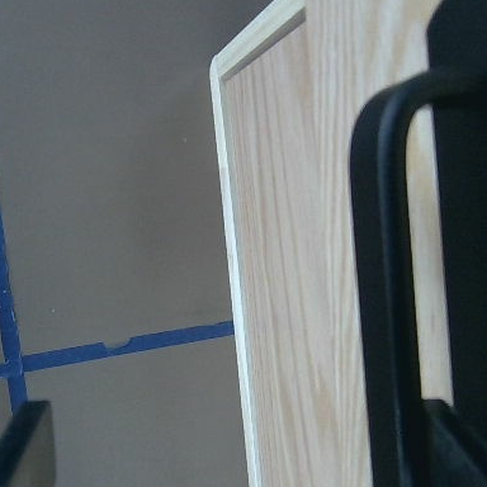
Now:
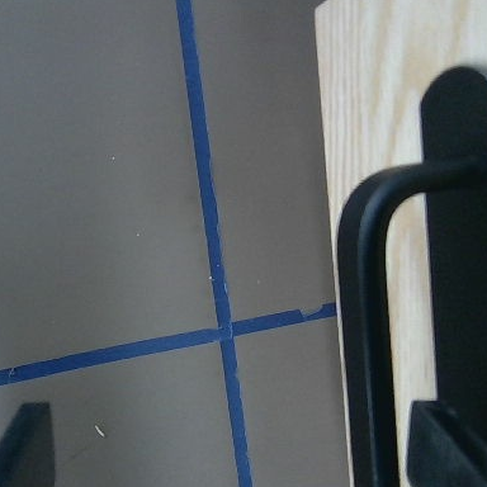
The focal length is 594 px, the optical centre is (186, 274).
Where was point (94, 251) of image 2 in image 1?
out of view
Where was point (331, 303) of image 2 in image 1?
[140, 336]
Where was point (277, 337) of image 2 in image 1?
[76, 375]
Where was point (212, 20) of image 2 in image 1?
out of view
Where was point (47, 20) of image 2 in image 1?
out of view
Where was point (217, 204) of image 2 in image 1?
[3, 223]
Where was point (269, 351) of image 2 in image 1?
[67, 391]
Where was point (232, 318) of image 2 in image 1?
[22, 352]
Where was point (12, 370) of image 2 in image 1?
out of view
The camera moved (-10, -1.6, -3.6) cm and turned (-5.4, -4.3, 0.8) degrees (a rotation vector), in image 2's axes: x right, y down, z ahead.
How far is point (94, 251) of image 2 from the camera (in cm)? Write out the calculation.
In image 1: out of view, so can't triangulate
Depth by eye ~ 36.8 cm
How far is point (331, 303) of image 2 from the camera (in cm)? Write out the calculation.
In image 1: (140, 336)
Lens distortion: small
Corrected for the turn = (140, 336) rotated by (5.4, 4.3, -0.8) degrees = (185, 280)
Shift in x = 185 - 331 = -146 px
Pixels from centre = 185 - 186 = -1 px
Depth = (focal length * move right - pixels from centre * move ahead) / shift = (594 * (-10) - (-1) * (-3.6)) / (-146) = (-5940 - 3.6) / (-146) = -5943.6 / (-146) = 40.7 cm
